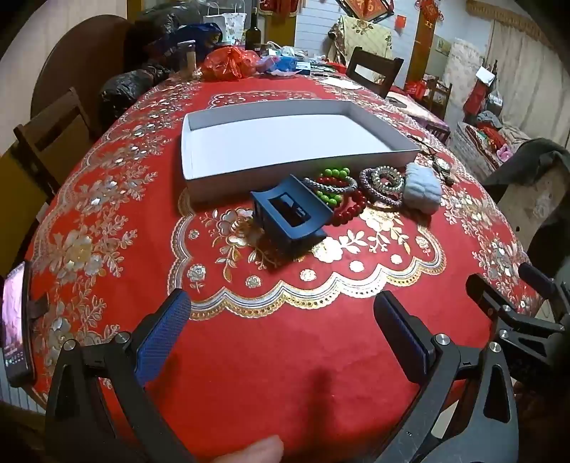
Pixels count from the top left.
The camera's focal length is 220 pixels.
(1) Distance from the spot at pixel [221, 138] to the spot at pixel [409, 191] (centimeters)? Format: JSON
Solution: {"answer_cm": 28.0}
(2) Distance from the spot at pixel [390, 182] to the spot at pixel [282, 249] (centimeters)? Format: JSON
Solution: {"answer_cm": 17.0}
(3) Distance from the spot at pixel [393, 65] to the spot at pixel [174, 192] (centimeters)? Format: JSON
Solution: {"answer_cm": 89.0}
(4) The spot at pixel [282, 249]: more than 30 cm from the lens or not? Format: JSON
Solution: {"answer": false}
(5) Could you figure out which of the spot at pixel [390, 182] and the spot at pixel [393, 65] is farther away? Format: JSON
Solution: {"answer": "spot at pixel [393, 65]"}
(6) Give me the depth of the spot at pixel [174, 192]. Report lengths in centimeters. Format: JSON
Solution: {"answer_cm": 23.4}
